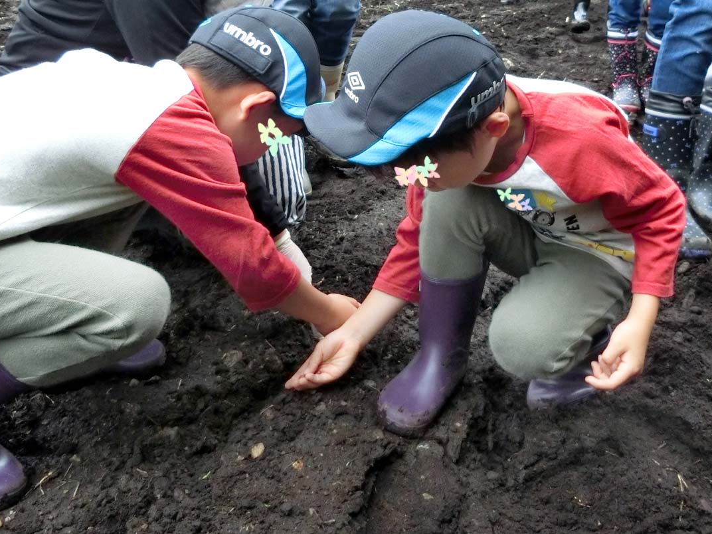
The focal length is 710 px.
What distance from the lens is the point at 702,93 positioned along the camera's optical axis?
2213 millimetres

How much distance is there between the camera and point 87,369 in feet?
4.75

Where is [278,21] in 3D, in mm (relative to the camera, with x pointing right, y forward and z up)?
(-158, 1442, 500)

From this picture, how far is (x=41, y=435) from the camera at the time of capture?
1.56 m

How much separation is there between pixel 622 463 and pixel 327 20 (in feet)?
5.28

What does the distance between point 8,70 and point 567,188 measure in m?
1.72

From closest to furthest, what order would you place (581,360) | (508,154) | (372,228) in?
1. (508,154)
2. (581,360)
3. (372,228)

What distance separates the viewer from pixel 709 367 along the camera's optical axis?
1.69 m

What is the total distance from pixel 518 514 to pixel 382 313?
54 centimetres

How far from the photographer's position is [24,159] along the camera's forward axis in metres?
1.30

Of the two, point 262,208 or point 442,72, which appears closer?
point 442,72

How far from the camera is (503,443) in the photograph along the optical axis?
5.05 ft

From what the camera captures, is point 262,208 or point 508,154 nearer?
point 508,154

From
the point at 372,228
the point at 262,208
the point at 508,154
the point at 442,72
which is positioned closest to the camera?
the point at 442,72

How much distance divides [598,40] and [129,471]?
3.40 meters

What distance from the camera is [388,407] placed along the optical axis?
1561 millimetres

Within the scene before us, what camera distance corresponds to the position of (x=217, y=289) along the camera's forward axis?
1.99 m

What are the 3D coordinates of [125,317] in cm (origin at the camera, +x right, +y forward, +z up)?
(-44, 137, -10)

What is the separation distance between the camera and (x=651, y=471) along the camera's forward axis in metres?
1.44

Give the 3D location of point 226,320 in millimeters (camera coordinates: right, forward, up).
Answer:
(-341, 1871, -141)

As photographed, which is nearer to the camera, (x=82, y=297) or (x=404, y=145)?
(x=404, y=145)

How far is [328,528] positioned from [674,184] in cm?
93

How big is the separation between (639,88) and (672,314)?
5.64ft
